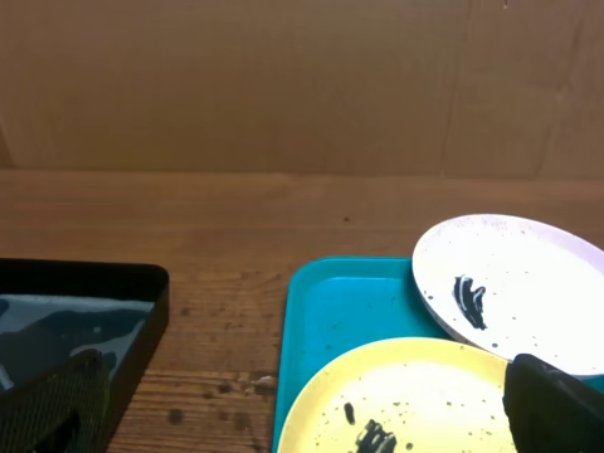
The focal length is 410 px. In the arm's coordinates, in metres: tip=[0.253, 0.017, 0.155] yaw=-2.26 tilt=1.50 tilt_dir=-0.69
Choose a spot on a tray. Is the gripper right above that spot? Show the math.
Tray: pixel (354, 303)
Going straight down, the gripper lands: below the picture
Error right in the picture ≈ 0.044 m
Error up in the picture ≈ 0.211 m
Picture right, in the arm's axes = (cos(yaw), sin(yaw)) = (cos(-2.26), sin(-2.26)) = (-0.636, -0.772)
Picture up, in the arm's axes = (-sin(yaw), cos(yaw)) = (0.772, -0.636)
Move = error right × picture right + error up × picture up = 0.044 × (-0.636, -0.772) + 0.211 × (0.772, -0.636) = (0.135, -0.168) m
Target = tip + move = (0.253, 0.017) + (0.135, -0.168) = (0.388, -0.151) m
Length of the move = √(0.135² + (-0.168)²) = 0.216 m
Lined up (within 0.02 m)? 0.216 ≥ 0.02, so no
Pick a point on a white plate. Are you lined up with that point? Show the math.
White plate: pixel (566, 303)
Going straight down, the gripper lands: below the picture
Error right in the picture ≈ 0.225 m
Error up in the picture ≈ 0.203 m
Picture right, in the arm's axes = (cos(yaw), sin(yaw)) = (cos(-2.26), sin(-2.26)) = (-0.636, -0.772)
Picture up, in the arm's axes = (-sin(yaw), cos(yaw)) = (0.772, -0.636)
Move = error right × picture right + error up × picture up = 0.225 × (-0.636, -0.772) + 0.203 × (0.772, -0.636) = (0.014, -0.303) m
Target = tip + move = (0.253, 0.017) + (0.014, -0.303) = (0.267, -0.286) m
Length of the move = √(0.014² + (-0.303)²) = 0.303 m
Lined up (within 0.02 m)? 0.303 ≥ 0.02, so no
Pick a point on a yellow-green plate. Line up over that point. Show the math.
Yellow-green plate: pixel (419, 384)
Going straight down, the gripper lands: below the picture
Error right in the picture ≈ 0.079 m
Error up in the picture ≈ 0.122 m
Picture right, in the arm's axes = (cos(yaw), sin(yaw)) = (cos(-2.26), sin(-2.26)) = (-0.636, -0.772)
Picture up, in the arm's axes = (-sin(yaw), cos(yaw)) = (0.772, -0.636)
Move = error right × picture right + error up × picture up = 0.079 × (-0.636, -0.772) + 0.122 × (0.772, -0.636) = (0.044, -0.139) m
Target = tip + move = (0.253, 0.017) + (0.044, -0.139) = (0.297, -0.122) m
Length of the move = √(0.044² + (-0.139)²) = 0.146 m
Lined up before moving (within 0.02 m)? 0.146 ≥ 0.02, so no
